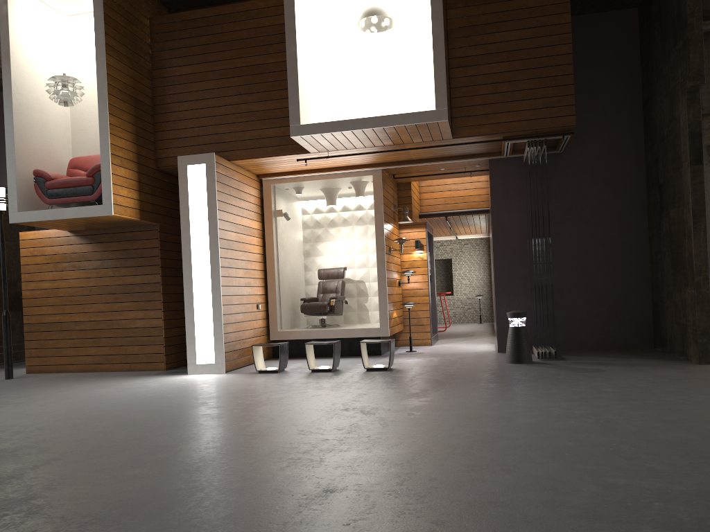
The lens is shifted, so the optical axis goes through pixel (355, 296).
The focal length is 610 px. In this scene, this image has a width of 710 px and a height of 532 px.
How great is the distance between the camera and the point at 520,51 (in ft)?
26.7

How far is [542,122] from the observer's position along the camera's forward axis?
26.5ft

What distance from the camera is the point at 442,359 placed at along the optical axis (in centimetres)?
907

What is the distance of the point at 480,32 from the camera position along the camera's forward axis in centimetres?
824

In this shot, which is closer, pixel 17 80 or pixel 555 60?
pixel 555 60

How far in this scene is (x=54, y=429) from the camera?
16.8ft

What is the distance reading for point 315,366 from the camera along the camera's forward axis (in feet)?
27.7

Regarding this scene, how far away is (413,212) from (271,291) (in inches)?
127

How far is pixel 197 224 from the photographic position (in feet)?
28.3

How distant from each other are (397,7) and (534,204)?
146 inches

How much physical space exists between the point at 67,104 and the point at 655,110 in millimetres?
8178

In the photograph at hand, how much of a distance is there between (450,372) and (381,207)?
11.0 ft

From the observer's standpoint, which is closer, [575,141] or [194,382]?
[194,382]

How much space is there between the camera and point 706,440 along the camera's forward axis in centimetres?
377

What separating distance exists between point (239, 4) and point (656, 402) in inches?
303

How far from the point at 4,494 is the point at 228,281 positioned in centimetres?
561

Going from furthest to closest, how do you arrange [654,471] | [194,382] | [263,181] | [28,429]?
1. [263,181]
2. [194,382]
3. [28,429]
4. [654,471]

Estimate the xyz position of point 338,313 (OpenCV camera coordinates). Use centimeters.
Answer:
(-30, 30, 1084)

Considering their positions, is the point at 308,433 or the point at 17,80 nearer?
the point at 308,433

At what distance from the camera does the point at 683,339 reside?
768 cm

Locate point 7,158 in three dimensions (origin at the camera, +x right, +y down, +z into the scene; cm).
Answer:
(-479, -190, 848)

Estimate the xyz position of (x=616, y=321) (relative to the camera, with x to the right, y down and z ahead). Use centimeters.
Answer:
(392, 38, 923)

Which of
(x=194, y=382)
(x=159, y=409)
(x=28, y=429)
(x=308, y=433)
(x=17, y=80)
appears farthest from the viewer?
(x=17, y=80)
